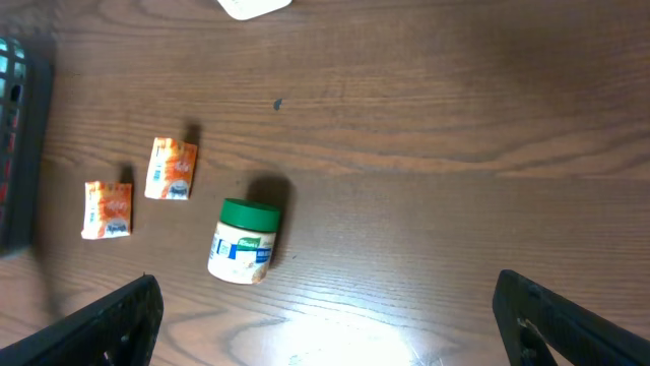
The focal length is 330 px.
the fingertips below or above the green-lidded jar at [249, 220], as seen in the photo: below
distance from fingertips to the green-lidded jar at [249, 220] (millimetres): 265
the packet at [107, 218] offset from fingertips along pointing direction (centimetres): 30
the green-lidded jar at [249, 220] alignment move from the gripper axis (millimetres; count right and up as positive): -78, -111
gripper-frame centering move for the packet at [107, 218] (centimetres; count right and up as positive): -28, -15
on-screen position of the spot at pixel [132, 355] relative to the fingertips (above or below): below
